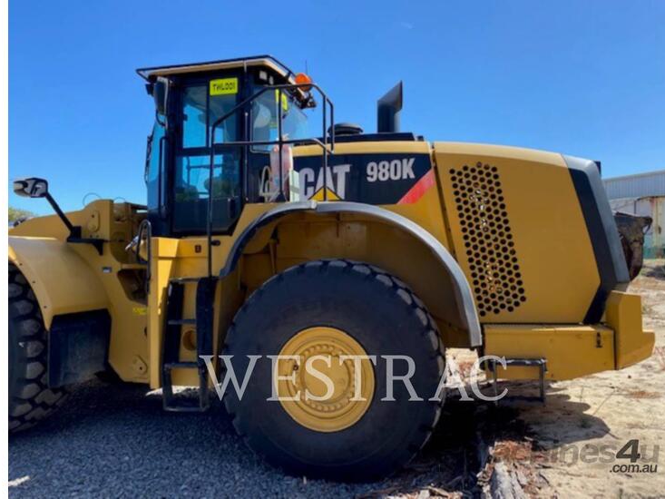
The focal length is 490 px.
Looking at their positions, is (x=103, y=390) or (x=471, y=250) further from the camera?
(x=103, y=390)

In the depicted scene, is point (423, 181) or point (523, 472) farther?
point (423, 181)

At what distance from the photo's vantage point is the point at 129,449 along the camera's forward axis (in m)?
3.80

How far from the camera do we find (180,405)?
359cm

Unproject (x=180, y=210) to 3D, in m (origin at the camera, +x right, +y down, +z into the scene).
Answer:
(-1.28, -0.33, 4.22)

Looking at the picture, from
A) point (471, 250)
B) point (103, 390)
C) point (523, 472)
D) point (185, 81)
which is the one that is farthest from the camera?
point (103, 390)

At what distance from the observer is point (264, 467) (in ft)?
11.2

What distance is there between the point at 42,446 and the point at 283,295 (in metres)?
2.39

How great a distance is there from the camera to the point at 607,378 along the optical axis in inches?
200

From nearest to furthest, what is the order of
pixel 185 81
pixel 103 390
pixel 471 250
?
pixel 471 250 < pixel 185 81 < pixel 103 390

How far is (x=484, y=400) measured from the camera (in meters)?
4.45

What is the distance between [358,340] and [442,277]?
2.76 ft

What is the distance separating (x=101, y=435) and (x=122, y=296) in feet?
3.76

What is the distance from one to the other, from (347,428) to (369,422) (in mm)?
150

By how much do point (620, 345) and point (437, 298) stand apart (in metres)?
1.24

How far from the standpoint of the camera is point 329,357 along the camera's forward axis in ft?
10.6

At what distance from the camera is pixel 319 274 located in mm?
3273

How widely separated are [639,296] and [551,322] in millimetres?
587

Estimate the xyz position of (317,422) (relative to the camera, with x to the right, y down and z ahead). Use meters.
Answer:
(-0.10, 1.12, 3.21)

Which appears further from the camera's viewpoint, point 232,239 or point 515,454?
point 232,239

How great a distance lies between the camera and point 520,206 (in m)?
3.56

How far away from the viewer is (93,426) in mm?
4307

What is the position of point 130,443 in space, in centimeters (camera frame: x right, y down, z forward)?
(-159, 152, 391)
